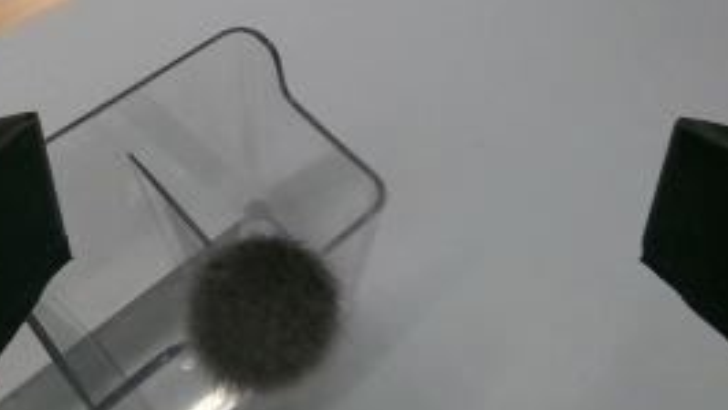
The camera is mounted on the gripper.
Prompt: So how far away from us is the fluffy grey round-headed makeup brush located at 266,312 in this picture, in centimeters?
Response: 9.2 centimeters

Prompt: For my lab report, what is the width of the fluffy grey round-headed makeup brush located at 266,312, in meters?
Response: 0.025 meters

